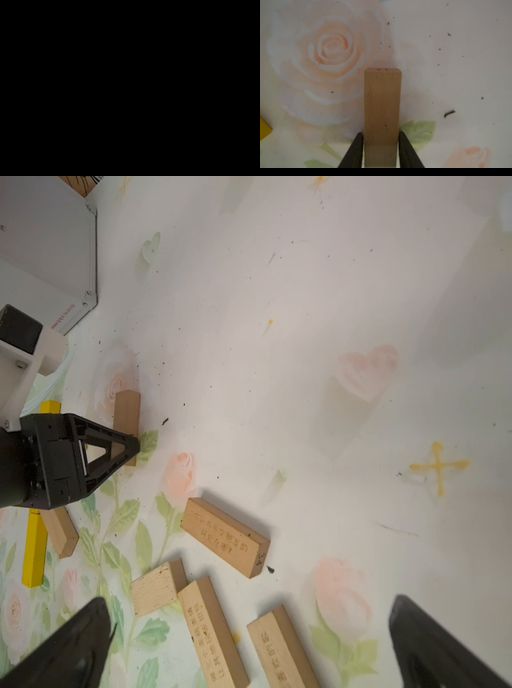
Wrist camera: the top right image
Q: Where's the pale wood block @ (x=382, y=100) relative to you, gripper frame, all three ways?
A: right: 0.0cm; up: 4.0cm; back: 0.1cm
